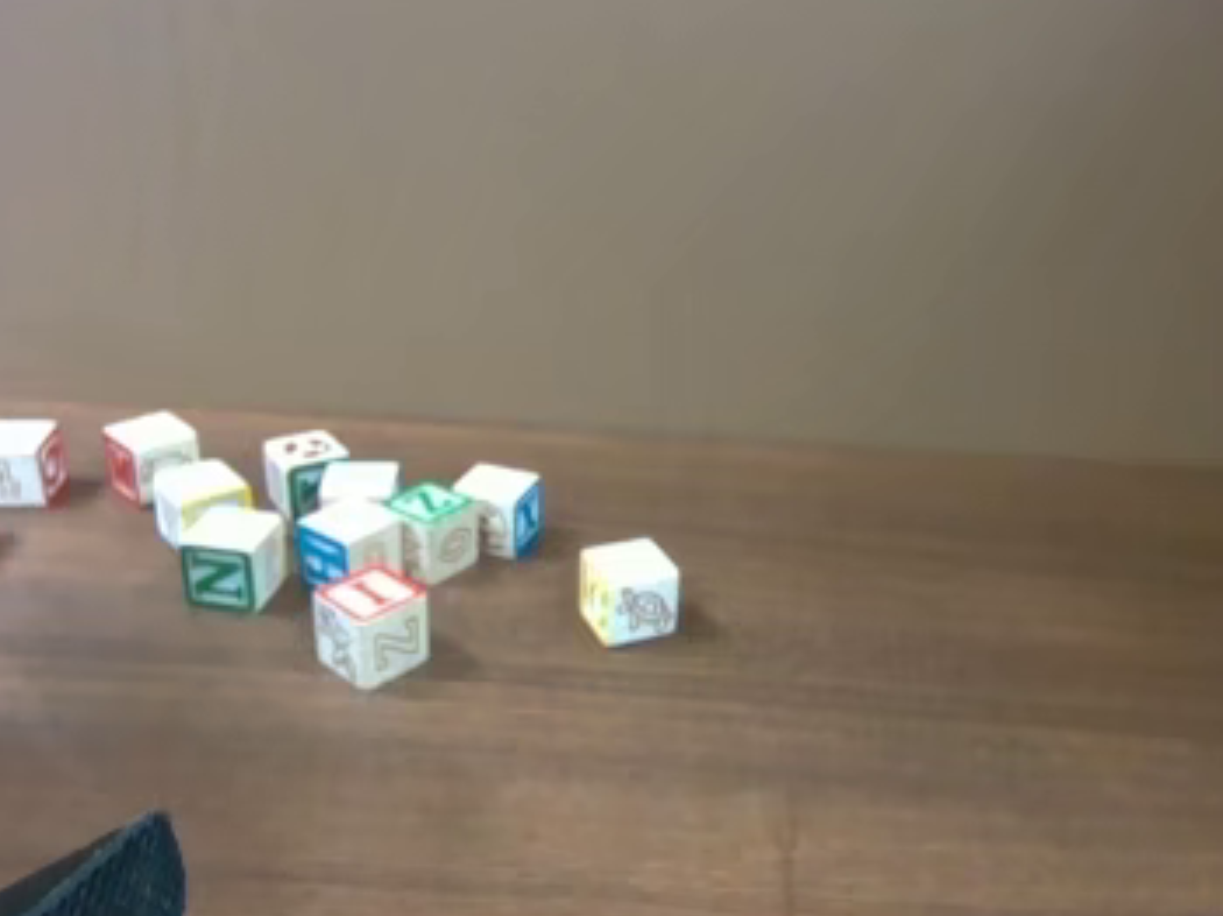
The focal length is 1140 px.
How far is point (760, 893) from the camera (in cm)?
33.6
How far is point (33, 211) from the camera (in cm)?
57.9
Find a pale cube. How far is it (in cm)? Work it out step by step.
Pixel: (627, 575)
Edge pixels: (581, 592), (679, 592)
Apparent size = 679 - 581 = 98 px
True size: about 3.9 cm
Distance from the camera = focal length * true size / apparent size = 1140 * 3.9 / 98 = 45.4 cm
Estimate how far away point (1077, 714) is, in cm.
43.1
